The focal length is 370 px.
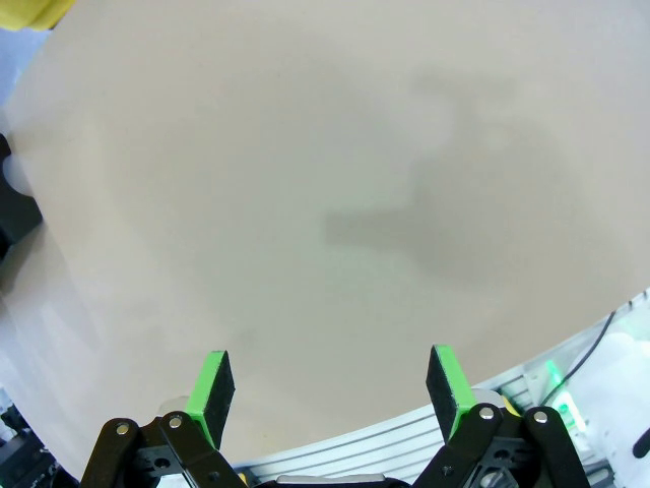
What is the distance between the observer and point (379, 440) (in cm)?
53.0

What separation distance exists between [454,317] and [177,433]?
278 millimetres

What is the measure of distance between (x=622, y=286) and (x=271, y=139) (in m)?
0.358

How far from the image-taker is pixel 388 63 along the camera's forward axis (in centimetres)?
26.7

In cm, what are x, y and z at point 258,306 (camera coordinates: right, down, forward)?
(-6.4, 5.3, 34.6)

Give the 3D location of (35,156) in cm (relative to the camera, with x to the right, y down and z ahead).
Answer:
(-37.1, -12.1, 35.5)

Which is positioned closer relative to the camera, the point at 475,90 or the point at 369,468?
the point at 475,90

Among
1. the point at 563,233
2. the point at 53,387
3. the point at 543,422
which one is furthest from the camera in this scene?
the point at 53,387

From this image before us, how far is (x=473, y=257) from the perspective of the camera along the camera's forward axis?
0.972ft

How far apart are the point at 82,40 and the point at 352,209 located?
36.3 centimetres

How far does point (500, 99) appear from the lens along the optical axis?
0.257 m

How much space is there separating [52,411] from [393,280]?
0.647 m

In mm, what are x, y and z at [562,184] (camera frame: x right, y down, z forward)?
(201, -56, 264)

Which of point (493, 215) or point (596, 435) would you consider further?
point (596, 435)

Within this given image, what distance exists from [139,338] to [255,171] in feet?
0.810

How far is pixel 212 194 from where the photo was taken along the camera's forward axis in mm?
325

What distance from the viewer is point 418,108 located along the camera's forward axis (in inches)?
10.73

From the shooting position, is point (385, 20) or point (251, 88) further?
point (251, 88)

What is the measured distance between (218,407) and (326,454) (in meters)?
0.541

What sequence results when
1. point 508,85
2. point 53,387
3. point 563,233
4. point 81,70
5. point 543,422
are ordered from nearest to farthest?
point 543,422, point 508,85, point 563,233, point 81,70, point 53,387

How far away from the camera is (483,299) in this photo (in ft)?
0.998

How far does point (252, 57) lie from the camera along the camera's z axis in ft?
0.931

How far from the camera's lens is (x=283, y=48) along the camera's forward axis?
0.911 feet
